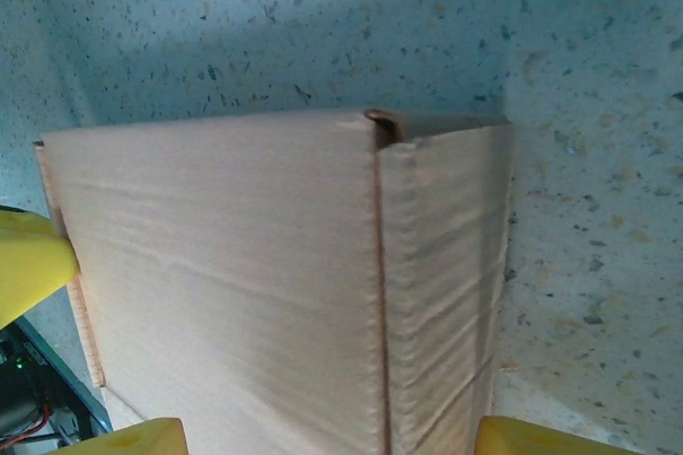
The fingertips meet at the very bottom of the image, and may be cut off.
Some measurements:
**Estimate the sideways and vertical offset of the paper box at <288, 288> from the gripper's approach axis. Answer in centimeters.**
left 0.8, then up 3.2

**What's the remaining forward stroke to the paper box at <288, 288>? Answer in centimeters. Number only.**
0.8

